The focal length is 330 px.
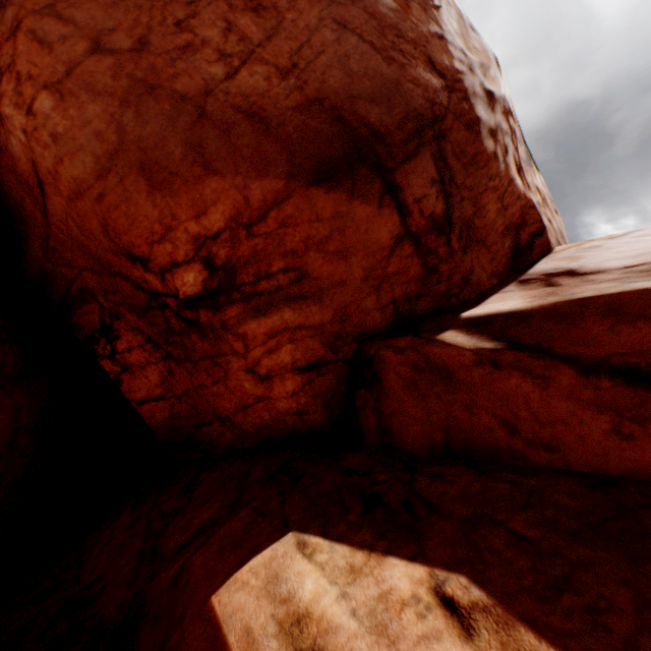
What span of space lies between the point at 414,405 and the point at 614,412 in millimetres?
2200

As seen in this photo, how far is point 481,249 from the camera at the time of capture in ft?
20.7

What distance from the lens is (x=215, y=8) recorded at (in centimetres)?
504

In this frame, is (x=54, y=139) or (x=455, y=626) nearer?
(x=455, y=626)

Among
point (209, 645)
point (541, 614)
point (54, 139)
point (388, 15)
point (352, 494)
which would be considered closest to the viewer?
point (541, 614)

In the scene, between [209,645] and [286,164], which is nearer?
[209,645]

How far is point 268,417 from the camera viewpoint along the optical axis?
600 centimetres

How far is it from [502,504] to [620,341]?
2.46 meters

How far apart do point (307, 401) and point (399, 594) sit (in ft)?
10.4

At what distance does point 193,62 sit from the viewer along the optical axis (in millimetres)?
4820

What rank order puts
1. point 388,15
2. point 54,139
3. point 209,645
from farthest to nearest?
point 388,15 → point 54,139 → point 209,645

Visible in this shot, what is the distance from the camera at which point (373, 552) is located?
3.27 metres

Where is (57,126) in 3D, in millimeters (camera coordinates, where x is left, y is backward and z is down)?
(3641, -4422, -2701)

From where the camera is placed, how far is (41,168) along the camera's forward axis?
4801 millimetres

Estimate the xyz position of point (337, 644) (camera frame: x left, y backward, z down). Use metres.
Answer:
(-0.09, -2.62, 2.57)

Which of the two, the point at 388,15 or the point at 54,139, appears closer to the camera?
the point at 54,139

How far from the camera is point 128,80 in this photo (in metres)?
4.57

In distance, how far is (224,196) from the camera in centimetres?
466

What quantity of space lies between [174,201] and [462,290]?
5.03m

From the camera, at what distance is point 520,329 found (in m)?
4.75

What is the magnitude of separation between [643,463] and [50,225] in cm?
886

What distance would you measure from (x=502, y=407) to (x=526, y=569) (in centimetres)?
176

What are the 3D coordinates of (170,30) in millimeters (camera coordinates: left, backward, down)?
(2301, -4828, -4383)
